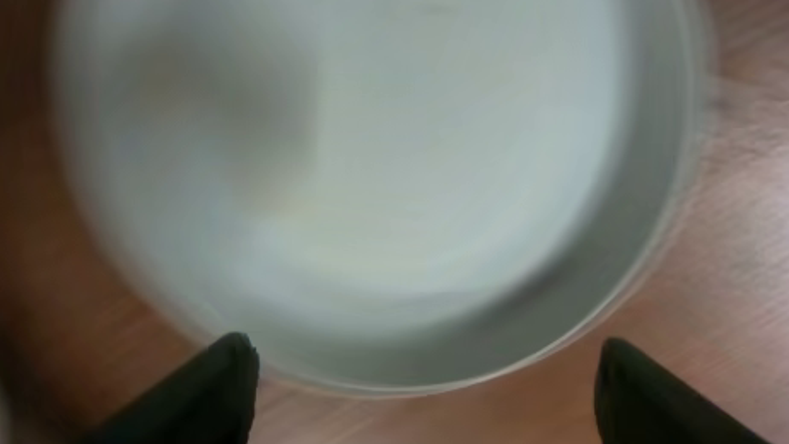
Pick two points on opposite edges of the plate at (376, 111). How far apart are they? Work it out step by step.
Physical size ≈ 22.9 cm
Edges: (58, 125), (702, 125)
Apparent size = 702 - 58 = 644 px
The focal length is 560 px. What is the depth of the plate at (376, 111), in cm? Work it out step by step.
Distance = focal length · physical size / apparent size = 560 · 22.9 / 644 = 19.9 cm
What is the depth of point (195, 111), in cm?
18.8
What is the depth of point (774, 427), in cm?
20.8
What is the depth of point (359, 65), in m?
0.18
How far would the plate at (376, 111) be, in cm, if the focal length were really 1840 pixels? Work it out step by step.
Distance = focal length · physical size / apparent size = 1840 · 22.9 / 644 = 65.4 cm
